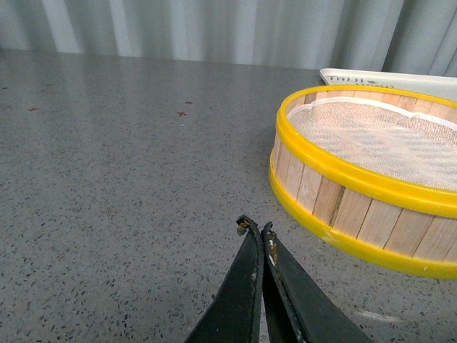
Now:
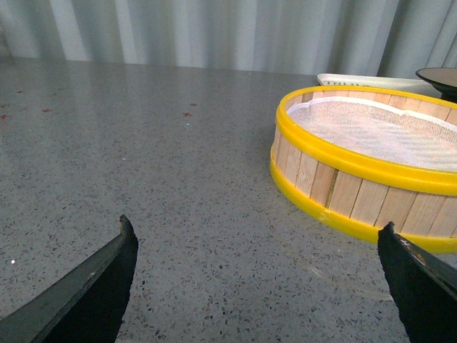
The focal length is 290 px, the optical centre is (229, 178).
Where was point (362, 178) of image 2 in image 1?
[372, 198]
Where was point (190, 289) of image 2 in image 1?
[178, 325]
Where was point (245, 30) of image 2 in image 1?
[245, 22]
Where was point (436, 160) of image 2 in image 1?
[449, 170]
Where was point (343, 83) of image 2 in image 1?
[347, 79]
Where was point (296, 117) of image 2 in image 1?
[298, 120]
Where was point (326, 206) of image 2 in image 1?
[331, 224]
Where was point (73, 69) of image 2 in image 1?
[64, 63]
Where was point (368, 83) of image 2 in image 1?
[374, 79]
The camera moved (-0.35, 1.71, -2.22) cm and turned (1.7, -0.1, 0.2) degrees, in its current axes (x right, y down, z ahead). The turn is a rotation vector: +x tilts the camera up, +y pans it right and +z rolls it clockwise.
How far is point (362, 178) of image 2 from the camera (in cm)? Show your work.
Same point in image 1: (372, 198)
Lens distortion: small
With the camera's turn undone = (372, 198) rotated by (-1.7, 0.1, -0.2) degrees = (373, 206)
Parallax in y = 206 − 178 = 28 px
Pixels from centre = 206 − 178 = 28 px
Depth = (focal length × move down − pixels from centre × move ahead) ÷ parallax = (290 × 1.71 − 28 × (-2.22)) ÷ 28 = (495.9 − (-62.16)) ÷ 28 = 558.06 ÷ 28 = 19.9 cm
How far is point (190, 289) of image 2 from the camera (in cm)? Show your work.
Same point in image 1: (178, 325)
Lens distortion: small
With the camera's turn undone = (178, 325) rotated by (-1.7, 0.1, -0.2) degrees = (178, 336)
Parallax in y = 336 − 289 = 47 px
Pixels from centre = 336 − 178 = 158 px
Depth = (focal length × move down − pixels from centre × move ahead) ÷ parallax = (290 × 1.71 − 158 × (-2.22)) ÷ 47 = (495.9 − (-350.76)) ÷ 47 = 846.66 ÷ 47 = 18.0 cm
